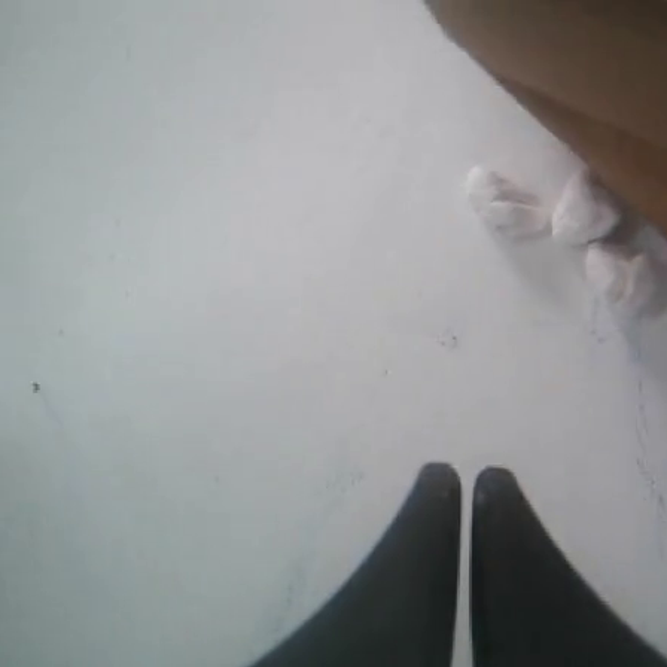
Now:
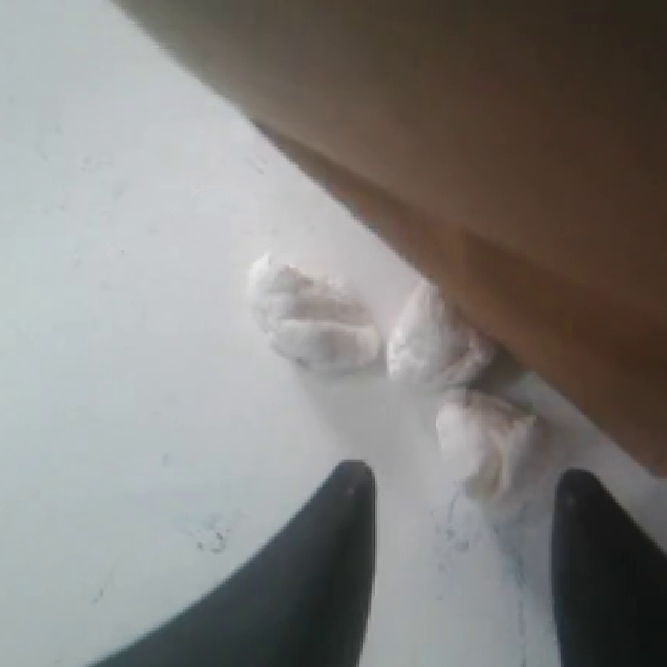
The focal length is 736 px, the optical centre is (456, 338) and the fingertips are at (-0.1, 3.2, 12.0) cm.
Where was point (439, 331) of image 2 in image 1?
[586, 204]
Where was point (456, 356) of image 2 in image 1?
[597, 220]
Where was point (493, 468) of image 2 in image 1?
[621, 283]
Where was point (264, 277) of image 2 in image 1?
[478, 177]
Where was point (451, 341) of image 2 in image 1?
[594, 210]
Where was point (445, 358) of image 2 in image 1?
[590, 221]
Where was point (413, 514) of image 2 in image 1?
[569, 323]
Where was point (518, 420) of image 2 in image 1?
[637, 255]
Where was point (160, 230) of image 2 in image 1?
[411, 155]
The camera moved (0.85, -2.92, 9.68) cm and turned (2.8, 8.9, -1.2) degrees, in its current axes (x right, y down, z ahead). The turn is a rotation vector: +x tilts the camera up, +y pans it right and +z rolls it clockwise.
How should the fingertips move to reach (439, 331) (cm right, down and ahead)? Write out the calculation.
In image 1: (586, 204)
Lens distortion: small
With the camera's turn undone = (586, 204) rotated by (-2.8, -8.9, 1.2) degrees = (472, 244)
Disparity in y = 244 - 331 = -87 px
Pixels from centre = 244 - 338 = -94 px
Depth = (focal length × move down - pixels from centre × move ahead) / disparity = (736 × (-2.92) - (-94) × 9.68) / (-87) = (-2149.12 - (-909.92)) / (-87) = -1239.2 / (-87) = 14.2 cm
Right of the camera = (x - centre x) × depth / focal length = (439 - 456) × 14.2 / 736 = -0.3 cm
Down from the camera = (y - centre y) × depth / focal length = (331 - 338) × 14.2 / 736 = -0.1 cm
From the fingertips = (right, down, depth) - fingertips = (-0.3, -0.1, 14.2) - (-0.1, 3.2, 12.0) = (-0.2, -3.3, 2.2) cm
Between the fingers? no
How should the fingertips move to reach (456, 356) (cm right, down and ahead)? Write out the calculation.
In image 1: (597, 220)
Lens distortion: small
With the camera's turn undone = (597, 220) rotated by (-2.8, -8.9, 1.2) degrees = (482, 260)
Disparity in y = 260 - 356 = -96 px
Pixels from centre = 260 - 338 = -78 px
Depth = (focal length × move down - pixels from centre × move ahead) / disparity = (736 × (-2.92) - (-78) × 9.68) / (-96) = (-2149.12 - (-755.04)) / (-96) = -1394.08 / (-96) = 14.5 cm
Right of the camera = (x - centre x) × depth / focal length = (456 - 456) × 14.5 / 736 = 0.0 cm
Down from the camera = (y - centre y) × depth / focal length = (356 - 338) × 14.5 / 736 = 0.4 cm
From the fingertips = (right, down, depth) - fingertips = (0.0, 0.4, 14.5) - (-0.1, 3.2, 12.0) = (0.1, -2.8, 2.5) cm
Between the fingers? no
